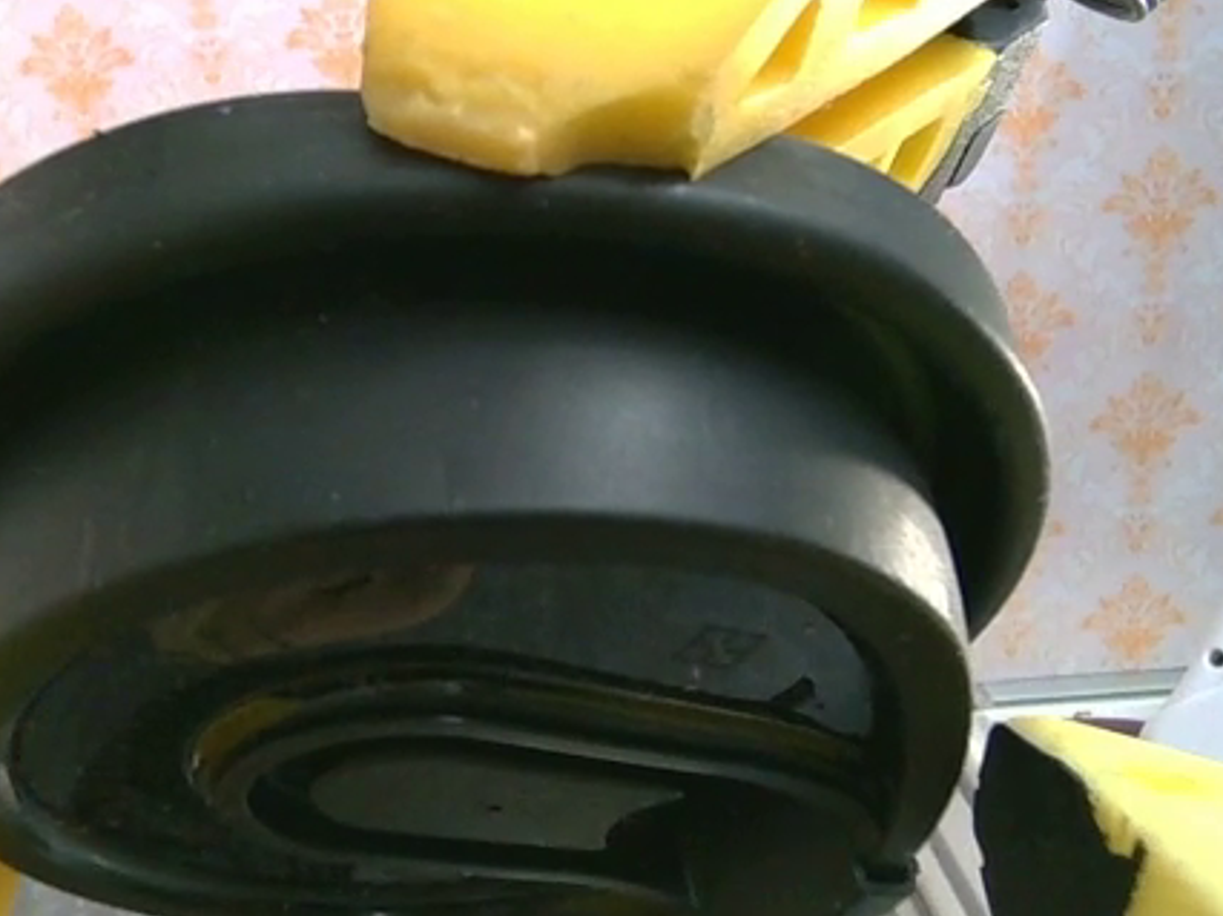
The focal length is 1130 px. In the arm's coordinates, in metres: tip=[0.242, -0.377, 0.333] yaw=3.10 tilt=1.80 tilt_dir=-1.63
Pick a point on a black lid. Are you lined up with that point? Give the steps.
Black lid: at (449, 541)
Going straight down, the gripper lands at: (506, 825)
Gap right in the picture ≈ 0.000 m
Gap up in the picture ≈ -0.032 m (measured in the arm's xy plane; from this camera angle, the point appears above the landing spot)
Picture right, in the arm's axes = (cos(yaw), sin(yaw)) = (cos(3.10), sin(3.10)) = (-0.999, 0.042)
Picture up, in the arm's axes = (-sin(yaw), cos(yaw)) = (-0.042, -0.999)
Move = gap right × picture right + gap up × picture up = 0.000 × (-0.999, 0.042) + (-0.032) × (-0.042, -0.999) = (0.001, 0.032) m
Goal = tip + move = (0.242, -0.377) + (0.001, 0.032) = (0.243, -0.345) m
Length of the move = √(0.001² + 0.032²) = 0.032 m
Lined up (within 0.02 m)? 0.032 ≥ 0.02, so no
